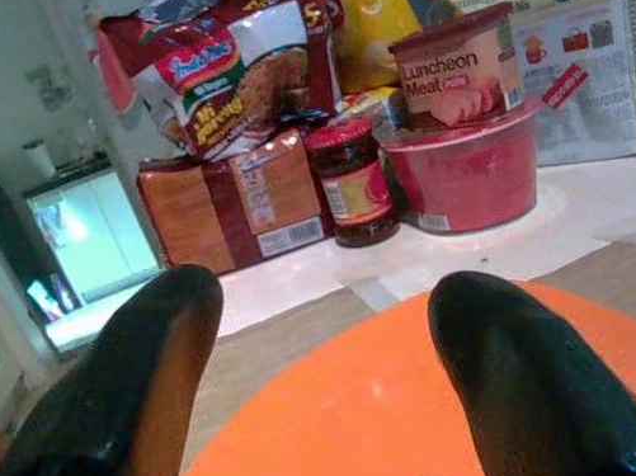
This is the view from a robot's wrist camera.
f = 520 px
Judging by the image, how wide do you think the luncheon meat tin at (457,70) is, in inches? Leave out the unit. 3.6
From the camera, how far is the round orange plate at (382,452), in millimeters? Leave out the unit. 233
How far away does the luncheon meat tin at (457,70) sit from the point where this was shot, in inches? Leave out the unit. 15.6
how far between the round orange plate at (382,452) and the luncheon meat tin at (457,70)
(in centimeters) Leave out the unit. 29.5
